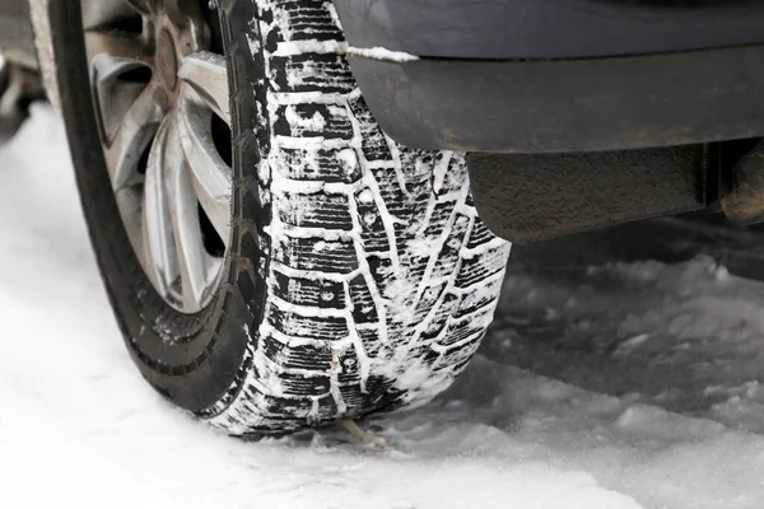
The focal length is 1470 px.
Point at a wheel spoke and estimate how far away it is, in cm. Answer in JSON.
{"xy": [187, 227], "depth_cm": 136.6}
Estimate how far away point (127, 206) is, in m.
1.49
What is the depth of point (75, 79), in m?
1.51
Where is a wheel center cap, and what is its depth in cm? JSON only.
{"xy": [167, 60], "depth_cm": 135.7}
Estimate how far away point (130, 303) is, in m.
1.44
